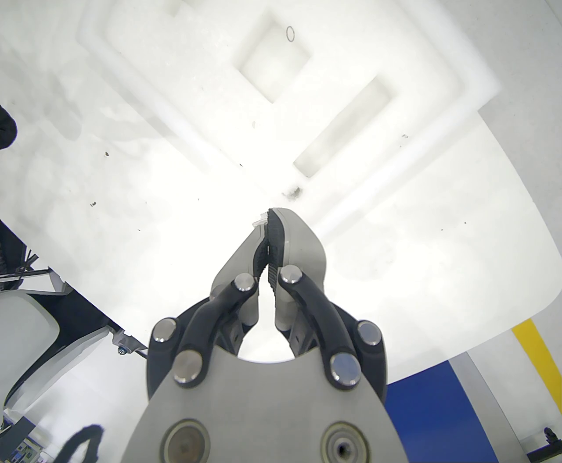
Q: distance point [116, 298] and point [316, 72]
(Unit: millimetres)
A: 455
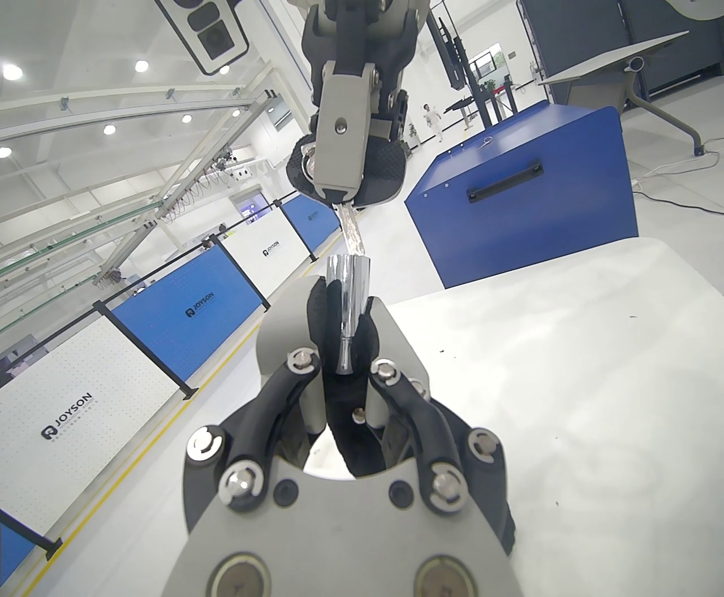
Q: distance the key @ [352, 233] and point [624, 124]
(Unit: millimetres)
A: 3893
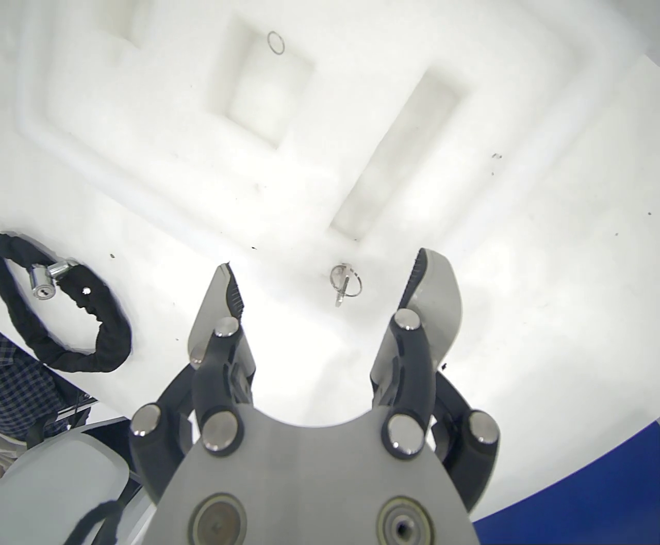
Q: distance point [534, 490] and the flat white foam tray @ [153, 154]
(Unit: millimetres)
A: 492
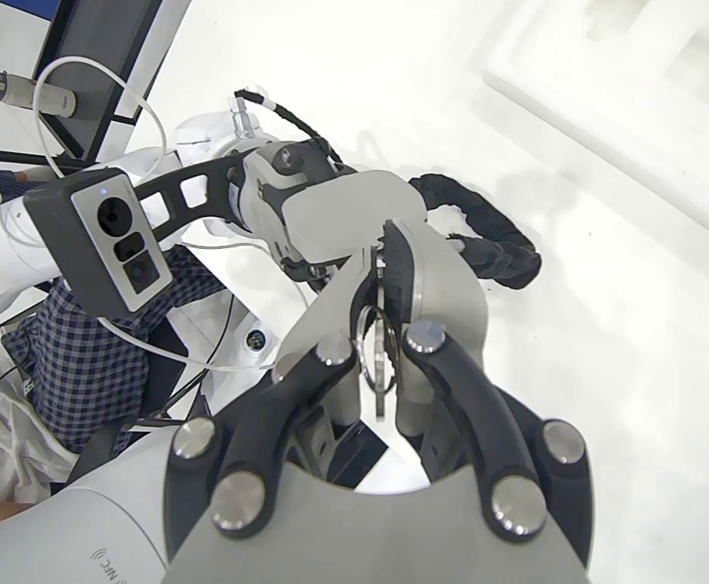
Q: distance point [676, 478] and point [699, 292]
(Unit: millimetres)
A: 188
